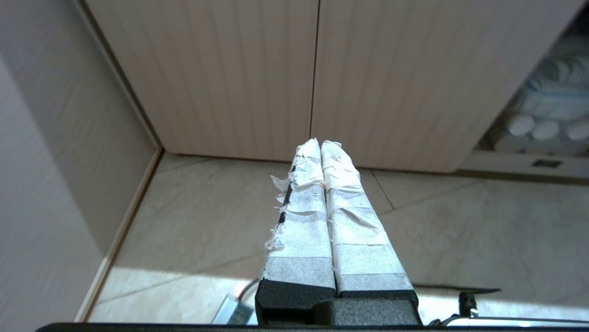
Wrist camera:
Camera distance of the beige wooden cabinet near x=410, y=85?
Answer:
around 24.6 inches
